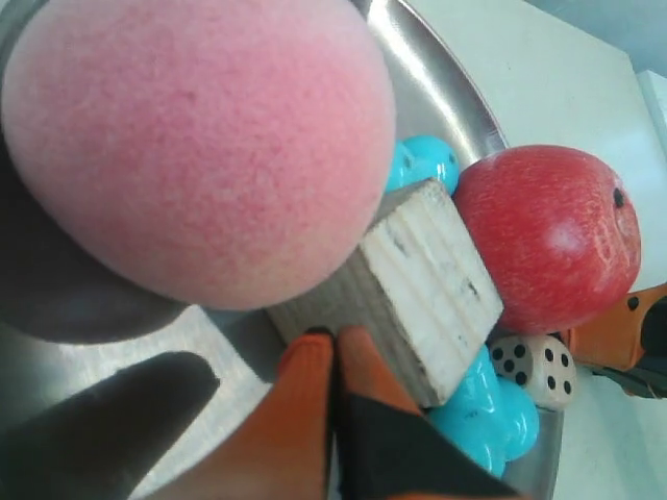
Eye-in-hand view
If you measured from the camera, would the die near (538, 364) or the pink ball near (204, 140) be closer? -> pink ball
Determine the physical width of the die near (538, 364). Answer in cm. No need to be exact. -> 4
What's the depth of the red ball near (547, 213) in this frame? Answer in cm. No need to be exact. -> 19
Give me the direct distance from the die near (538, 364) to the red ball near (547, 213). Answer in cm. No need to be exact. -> 7
